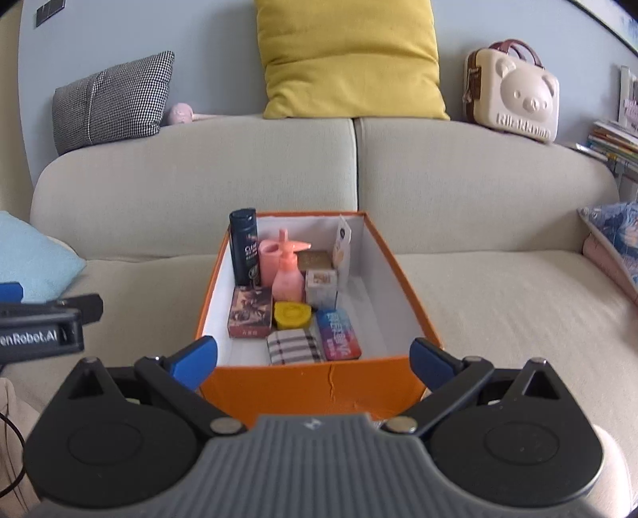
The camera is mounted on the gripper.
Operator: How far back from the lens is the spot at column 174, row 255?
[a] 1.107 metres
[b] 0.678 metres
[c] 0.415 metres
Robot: [b] 0.678 metres
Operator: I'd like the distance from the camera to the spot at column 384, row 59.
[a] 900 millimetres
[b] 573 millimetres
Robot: [b] 573 millimetres
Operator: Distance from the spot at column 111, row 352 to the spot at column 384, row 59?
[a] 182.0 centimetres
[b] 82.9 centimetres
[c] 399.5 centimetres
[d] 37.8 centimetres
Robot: [b] 82.9 centimetres
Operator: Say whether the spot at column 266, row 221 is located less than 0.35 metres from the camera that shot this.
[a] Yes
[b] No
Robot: [b] No
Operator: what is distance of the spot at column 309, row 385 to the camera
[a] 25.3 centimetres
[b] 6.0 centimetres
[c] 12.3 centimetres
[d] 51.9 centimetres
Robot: [a] 25.3 centimetres
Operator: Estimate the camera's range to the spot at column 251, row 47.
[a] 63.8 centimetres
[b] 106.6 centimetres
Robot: [a] 63.8 centimetres
